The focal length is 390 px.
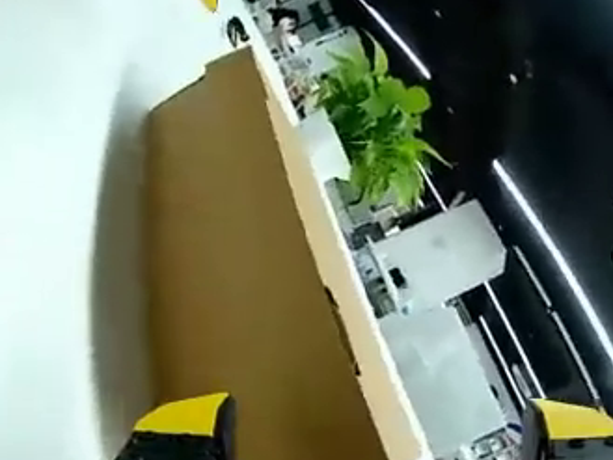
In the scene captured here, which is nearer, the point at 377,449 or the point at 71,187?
the point at 377,449

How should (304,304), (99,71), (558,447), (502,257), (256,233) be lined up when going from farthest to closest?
(502,257), (99,71), (256,233), (304,304), (558,447)

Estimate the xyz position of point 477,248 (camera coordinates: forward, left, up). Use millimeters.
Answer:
(4754, -2218, -248)

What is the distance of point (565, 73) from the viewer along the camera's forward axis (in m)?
2.310

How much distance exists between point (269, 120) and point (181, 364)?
0.486 feet

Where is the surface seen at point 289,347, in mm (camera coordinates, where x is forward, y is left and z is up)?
(160, 8, -49)

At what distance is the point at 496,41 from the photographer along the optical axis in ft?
9.919

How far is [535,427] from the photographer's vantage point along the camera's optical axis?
82 millimetres

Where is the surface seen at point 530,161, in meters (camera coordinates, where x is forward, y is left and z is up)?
(3.390, -2.194, 0.694)

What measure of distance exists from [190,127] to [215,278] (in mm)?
121

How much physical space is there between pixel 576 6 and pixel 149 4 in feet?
8.903

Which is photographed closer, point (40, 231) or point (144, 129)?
point (40, 231)

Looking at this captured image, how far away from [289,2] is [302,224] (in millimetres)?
5750

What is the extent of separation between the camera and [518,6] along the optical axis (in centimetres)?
244.7

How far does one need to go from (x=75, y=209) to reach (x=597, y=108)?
303.2 cm

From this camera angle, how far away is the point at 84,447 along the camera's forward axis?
0.375 feet

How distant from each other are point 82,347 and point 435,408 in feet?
3.726

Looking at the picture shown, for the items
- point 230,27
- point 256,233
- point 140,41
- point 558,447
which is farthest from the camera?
point 230,27

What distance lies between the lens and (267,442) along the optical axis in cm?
14.4

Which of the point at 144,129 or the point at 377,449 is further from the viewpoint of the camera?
the point at 144,129

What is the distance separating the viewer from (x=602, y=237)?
8.574 ft

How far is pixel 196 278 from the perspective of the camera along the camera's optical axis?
20.0 centimetres

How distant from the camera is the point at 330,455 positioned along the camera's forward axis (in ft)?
0.432
